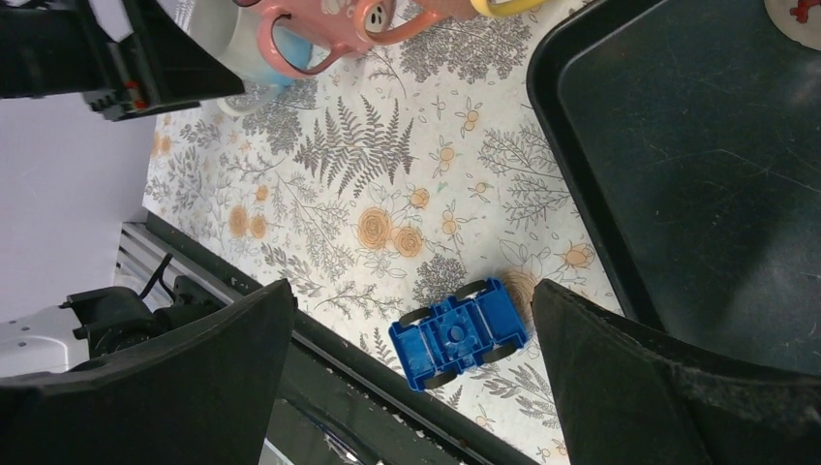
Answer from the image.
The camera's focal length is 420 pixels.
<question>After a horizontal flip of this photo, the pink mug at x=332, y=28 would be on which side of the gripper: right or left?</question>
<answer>right</answer>
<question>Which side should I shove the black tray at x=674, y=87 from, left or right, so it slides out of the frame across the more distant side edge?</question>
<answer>right</answer>
